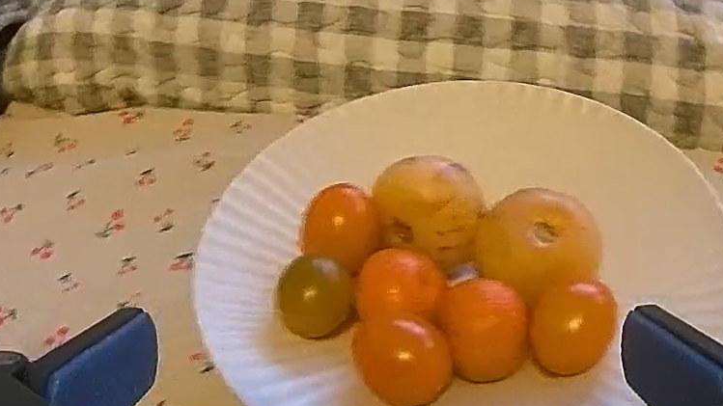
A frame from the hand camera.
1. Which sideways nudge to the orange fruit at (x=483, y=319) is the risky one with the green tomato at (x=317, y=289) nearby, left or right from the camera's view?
left
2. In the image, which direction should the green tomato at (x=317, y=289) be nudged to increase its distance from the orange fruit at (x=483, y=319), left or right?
left
